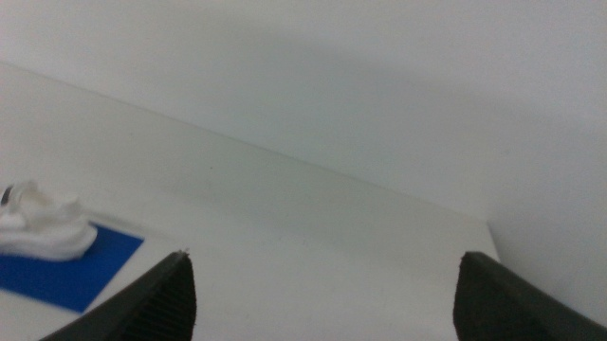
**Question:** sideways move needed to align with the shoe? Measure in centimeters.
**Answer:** Left 21.4 cm

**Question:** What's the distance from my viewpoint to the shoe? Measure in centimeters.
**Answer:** 35.0 cm

